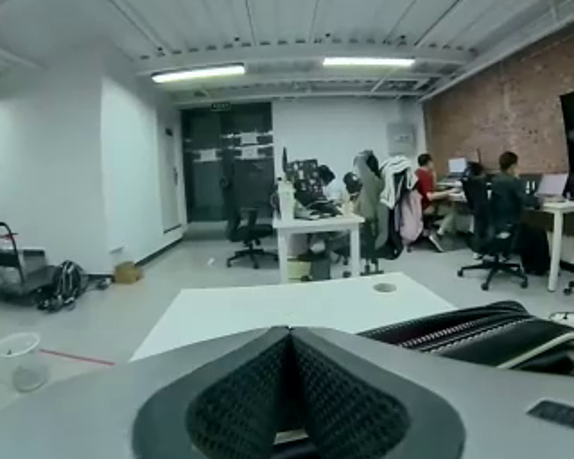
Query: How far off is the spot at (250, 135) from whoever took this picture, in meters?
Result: 4.659 m.
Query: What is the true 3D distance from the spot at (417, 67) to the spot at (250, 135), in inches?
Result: 121.9 in.
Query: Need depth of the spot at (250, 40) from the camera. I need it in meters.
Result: 2.891 m.
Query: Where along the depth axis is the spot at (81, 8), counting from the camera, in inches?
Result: 69.1 in.
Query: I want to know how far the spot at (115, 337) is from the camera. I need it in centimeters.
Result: 184.0 cm.
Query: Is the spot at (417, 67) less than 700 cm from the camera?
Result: Yes.
